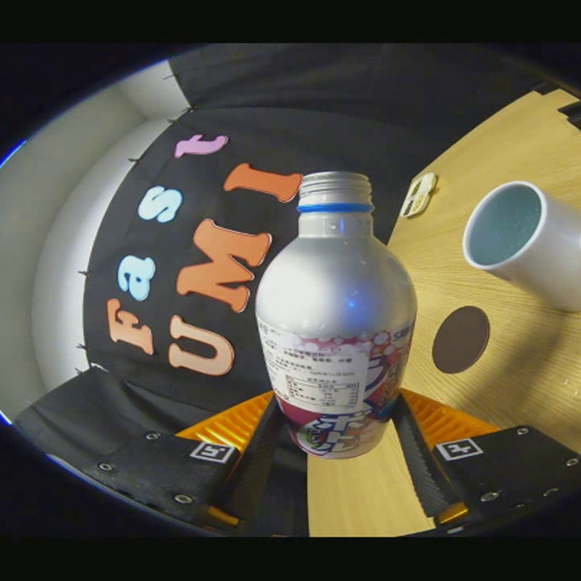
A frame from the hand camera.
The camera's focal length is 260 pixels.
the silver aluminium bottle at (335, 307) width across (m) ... 0.06
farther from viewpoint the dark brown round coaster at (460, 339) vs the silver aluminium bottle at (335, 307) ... dark brown round coaster
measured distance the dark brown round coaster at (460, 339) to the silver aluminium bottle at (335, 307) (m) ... 0.18
